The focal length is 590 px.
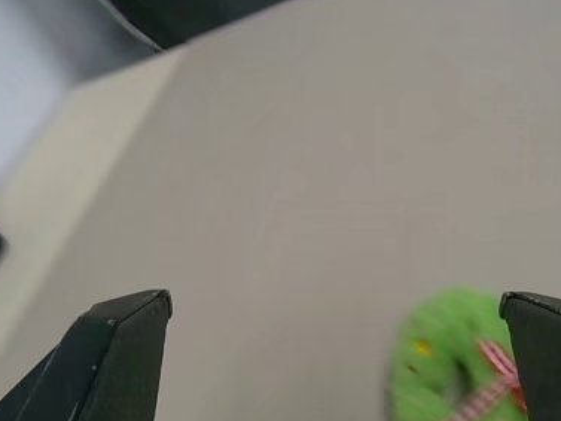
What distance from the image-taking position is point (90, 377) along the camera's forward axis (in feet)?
0.219

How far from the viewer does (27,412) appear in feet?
0.205

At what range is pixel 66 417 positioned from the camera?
61 mm

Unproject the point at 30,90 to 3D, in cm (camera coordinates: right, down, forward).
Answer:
(-32.1, -15.4, 76.9)

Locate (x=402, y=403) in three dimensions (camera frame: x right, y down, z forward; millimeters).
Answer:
(43, 69, 202)

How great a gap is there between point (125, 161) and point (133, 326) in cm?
47.5

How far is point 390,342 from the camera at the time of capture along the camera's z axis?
24.3cm

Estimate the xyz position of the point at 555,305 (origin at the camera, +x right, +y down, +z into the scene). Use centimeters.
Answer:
(4.2, 1.5, 8.7)

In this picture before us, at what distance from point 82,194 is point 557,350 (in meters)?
0.503

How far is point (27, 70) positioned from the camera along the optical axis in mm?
774

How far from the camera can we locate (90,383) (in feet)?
0.216

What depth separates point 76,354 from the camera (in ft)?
0.231

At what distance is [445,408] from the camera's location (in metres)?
0.197

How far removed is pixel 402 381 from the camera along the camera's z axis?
0.209m

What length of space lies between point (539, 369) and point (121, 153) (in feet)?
1.681

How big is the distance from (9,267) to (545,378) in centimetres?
50.3
